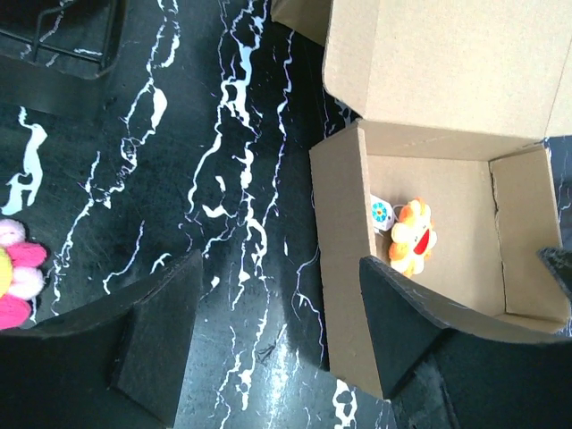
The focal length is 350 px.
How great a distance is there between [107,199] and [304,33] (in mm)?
202

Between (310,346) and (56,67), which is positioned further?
(310,346)

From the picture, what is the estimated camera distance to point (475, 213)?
0.39 metres

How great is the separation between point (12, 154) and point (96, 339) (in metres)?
0.17

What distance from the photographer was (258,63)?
26.7 cm

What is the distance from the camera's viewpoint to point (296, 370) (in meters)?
0.26

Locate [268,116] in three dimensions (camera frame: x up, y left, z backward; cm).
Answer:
(7.8, 1.4, -26.7)

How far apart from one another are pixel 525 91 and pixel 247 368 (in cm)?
33.7

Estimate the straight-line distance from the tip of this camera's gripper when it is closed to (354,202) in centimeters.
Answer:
10.4

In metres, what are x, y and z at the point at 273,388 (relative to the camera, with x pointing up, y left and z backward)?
(-0.124, 0.010, -0.252)

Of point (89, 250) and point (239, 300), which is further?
point (239, 300)

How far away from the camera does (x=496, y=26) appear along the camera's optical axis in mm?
272

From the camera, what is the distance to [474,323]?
77 millimetres

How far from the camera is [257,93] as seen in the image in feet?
0.87

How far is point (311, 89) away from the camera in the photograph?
290 millimetres

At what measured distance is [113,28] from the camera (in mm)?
216

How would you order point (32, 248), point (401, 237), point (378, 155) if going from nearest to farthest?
point (32, 248)
point (401, 237)
point (378, 155)

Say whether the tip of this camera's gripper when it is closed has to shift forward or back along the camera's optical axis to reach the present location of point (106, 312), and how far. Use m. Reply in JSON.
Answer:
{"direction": "back", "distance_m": 0.067}

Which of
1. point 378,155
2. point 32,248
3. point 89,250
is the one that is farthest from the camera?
point 378,155

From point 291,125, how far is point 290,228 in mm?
82

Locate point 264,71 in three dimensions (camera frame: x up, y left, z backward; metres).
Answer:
(0.113, 0.017, -0.269)

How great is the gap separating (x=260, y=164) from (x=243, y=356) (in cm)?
13.8

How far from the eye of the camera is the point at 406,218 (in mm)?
297

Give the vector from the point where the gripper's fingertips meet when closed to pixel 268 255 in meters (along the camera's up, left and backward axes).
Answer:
(-0.008, 0.012, -0.108)

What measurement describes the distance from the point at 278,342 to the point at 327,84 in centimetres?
18.0

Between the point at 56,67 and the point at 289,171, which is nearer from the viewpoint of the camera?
the point at 56,67

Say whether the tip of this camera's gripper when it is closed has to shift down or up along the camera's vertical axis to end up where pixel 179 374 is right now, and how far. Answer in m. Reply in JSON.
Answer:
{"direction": "down", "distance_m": 0.034}
